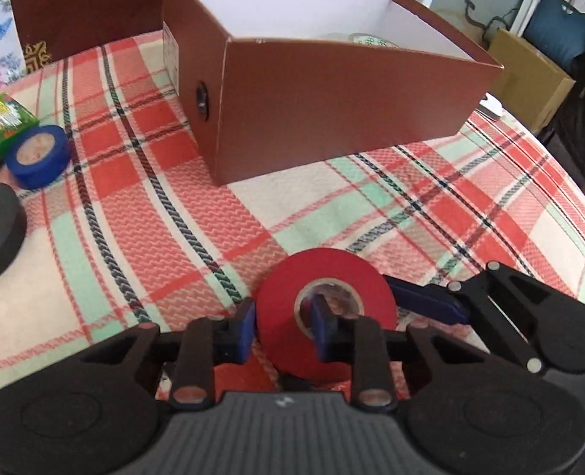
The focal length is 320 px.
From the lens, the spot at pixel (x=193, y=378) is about 6.6 cm away.
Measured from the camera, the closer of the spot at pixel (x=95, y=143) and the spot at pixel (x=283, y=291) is the spot at pixel (x=283, y=291).
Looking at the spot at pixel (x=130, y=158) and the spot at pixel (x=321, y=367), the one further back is the spot at pixel (x=130, y=158).
